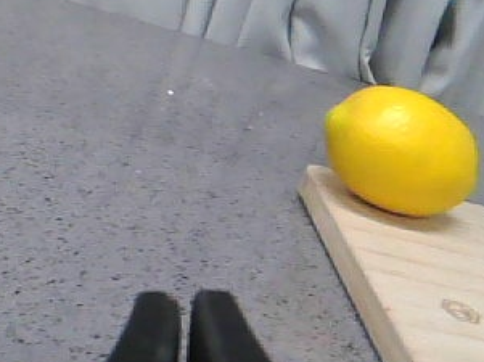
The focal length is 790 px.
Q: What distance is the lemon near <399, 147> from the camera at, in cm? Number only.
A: 39.3
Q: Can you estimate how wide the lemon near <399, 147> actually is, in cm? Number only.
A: 7.5
